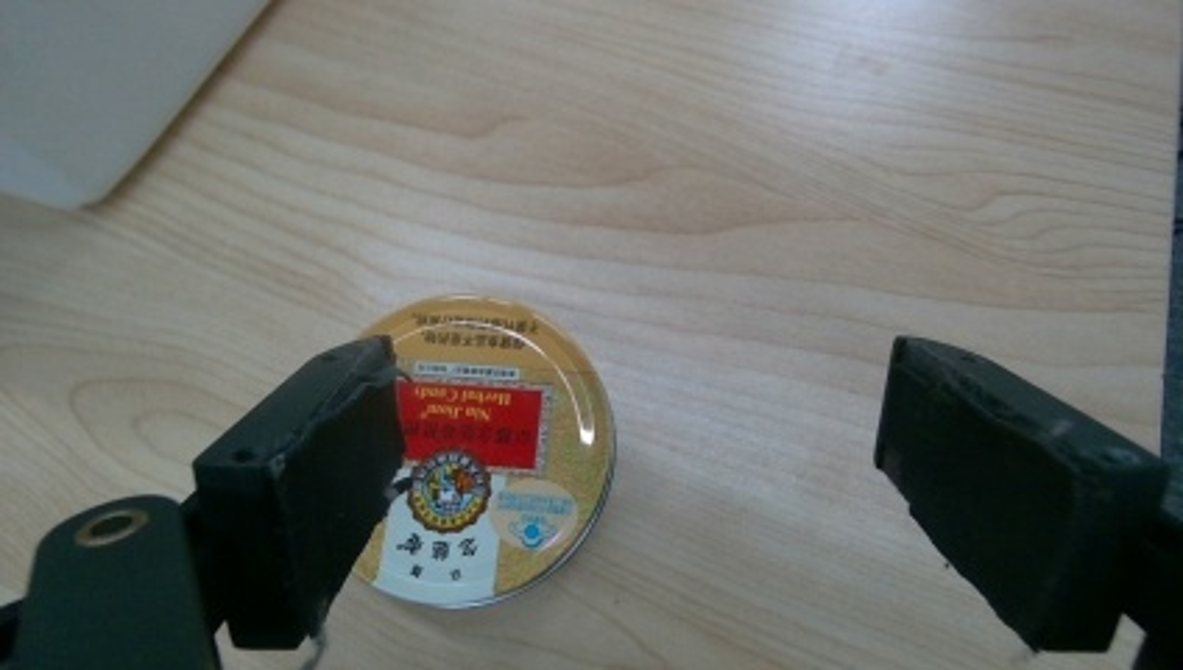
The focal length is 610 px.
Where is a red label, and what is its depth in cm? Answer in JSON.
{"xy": [481, 420], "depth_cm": 13.6}
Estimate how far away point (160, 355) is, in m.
0.168
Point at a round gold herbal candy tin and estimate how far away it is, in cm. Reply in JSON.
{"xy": [503, 481], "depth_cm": 13.1}
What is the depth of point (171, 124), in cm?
19.7
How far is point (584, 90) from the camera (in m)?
0.198
